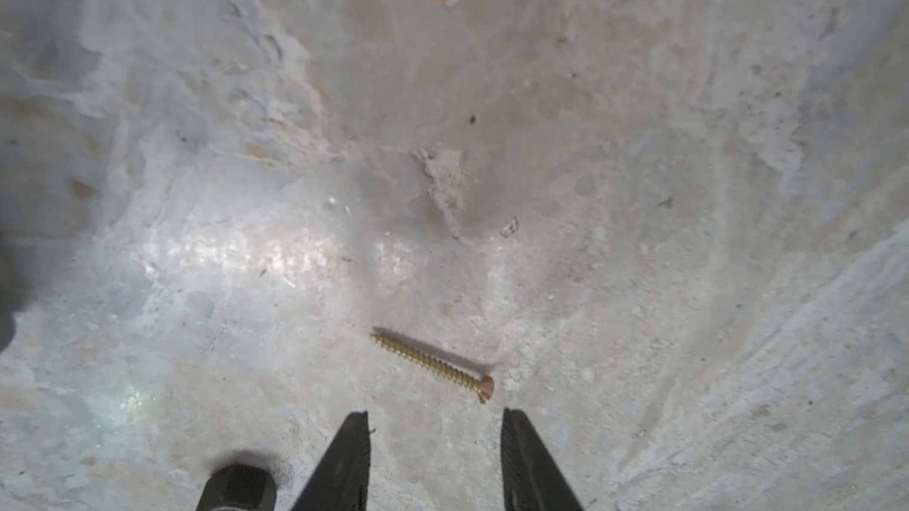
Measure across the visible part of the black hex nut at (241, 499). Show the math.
Physical size: about 2.3 cm
Edges: (200, 499), (275, 499)
Size in the image = 275 - 200 = 75 px
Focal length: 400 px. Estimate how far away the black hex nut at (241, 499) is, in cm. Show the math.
Distance = focal length * physical size / size in the image = 400 * 2.3 / 75 = 12.3 cm
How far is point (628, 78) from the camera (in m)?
0.085
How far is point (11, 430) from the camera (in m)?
0.119
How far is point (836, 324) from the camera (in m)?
0.121
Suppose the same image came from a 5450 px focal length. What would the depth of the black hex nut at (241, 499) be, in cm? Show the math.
Distance = focal length * physical size / size in the image = 5450 * 2.3 / 75 = 167.1 cm
